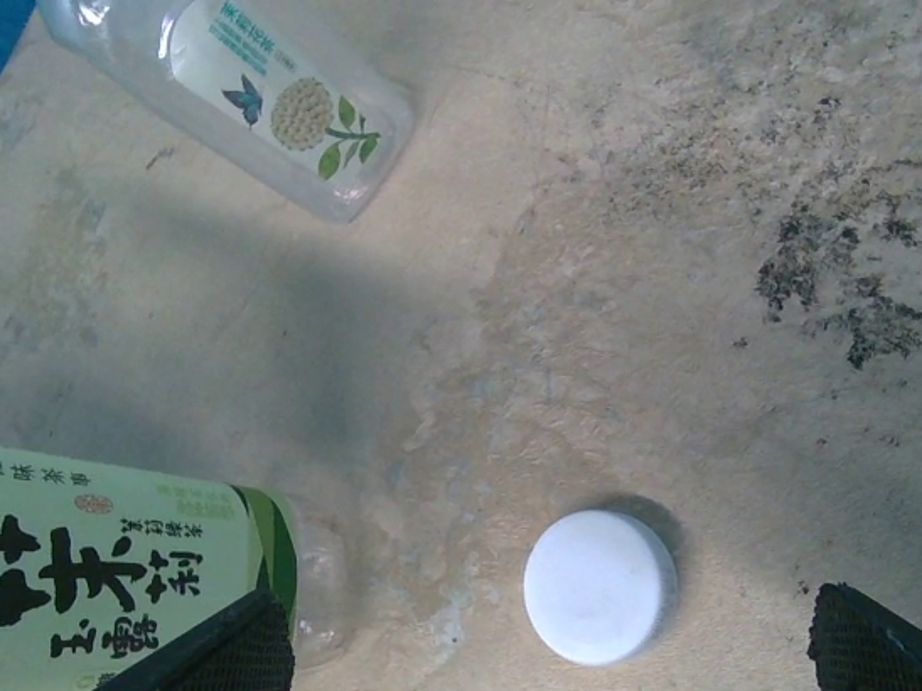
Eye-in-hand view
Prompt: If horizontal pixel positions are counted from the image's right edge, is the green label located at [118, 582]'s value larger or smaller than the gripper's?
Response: Larger

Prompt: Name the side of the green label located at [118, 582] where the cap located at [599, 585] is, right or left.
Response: Right

